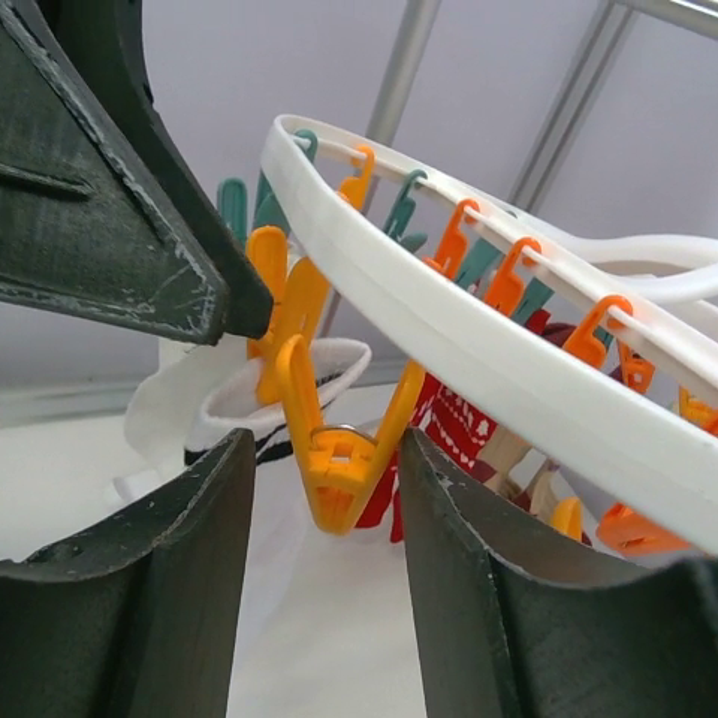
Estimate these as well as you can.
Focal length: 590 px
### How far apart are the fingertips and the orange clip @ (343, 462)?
7 millimeters.

